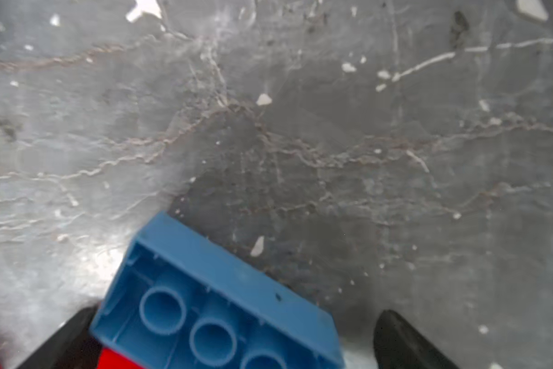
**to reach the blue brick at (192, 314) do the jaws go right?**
no

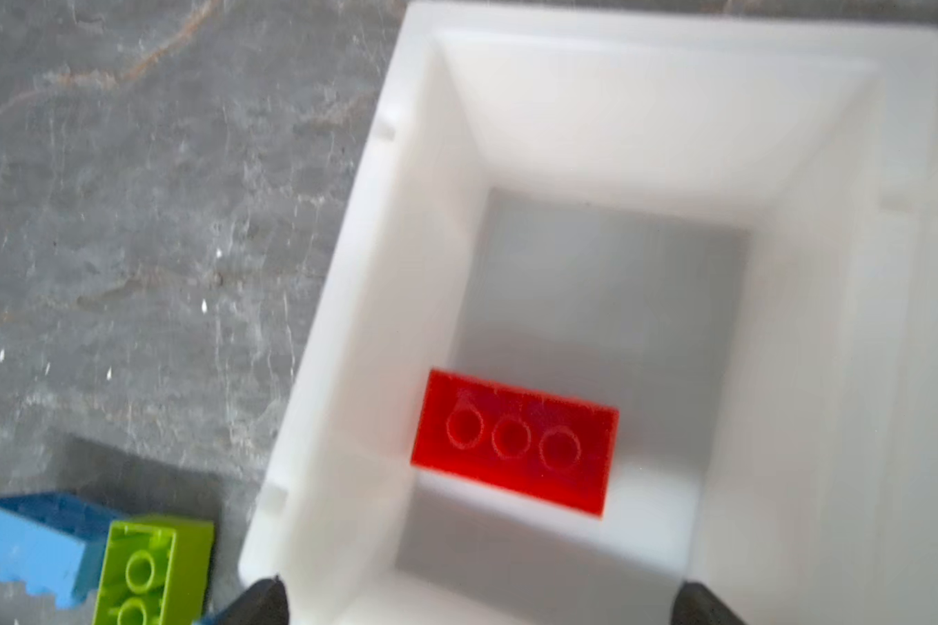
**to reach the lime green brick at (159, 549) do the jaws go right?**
no

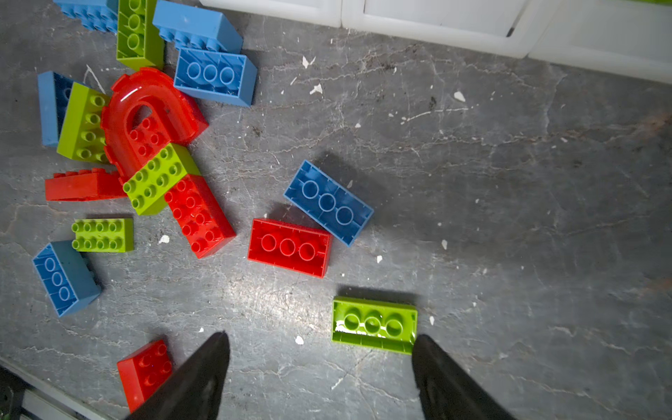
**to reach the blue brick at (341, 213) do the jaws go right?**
yes

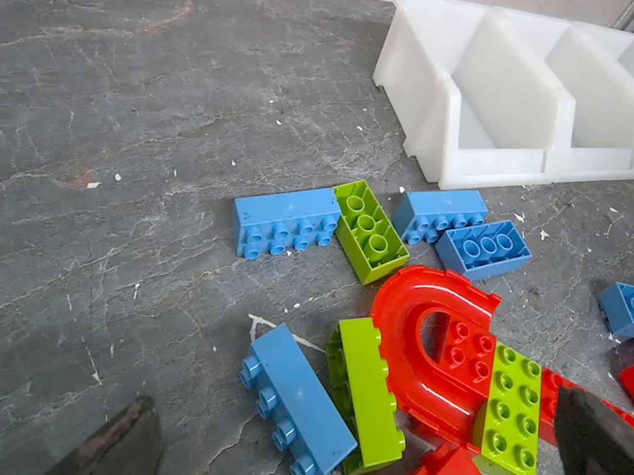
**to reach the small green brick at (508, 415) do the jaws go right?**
yes

